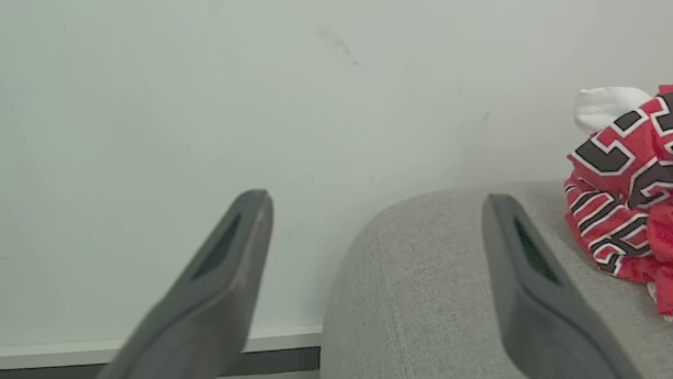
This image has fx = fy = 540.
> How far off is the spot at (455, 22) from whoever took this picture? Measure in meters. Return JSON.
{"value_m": 0.510}
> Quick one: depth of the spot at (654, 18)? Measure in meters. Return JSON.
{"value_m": 0.518}
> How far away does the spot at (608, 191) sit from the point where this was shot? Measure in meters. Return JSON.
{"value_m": 0.320}
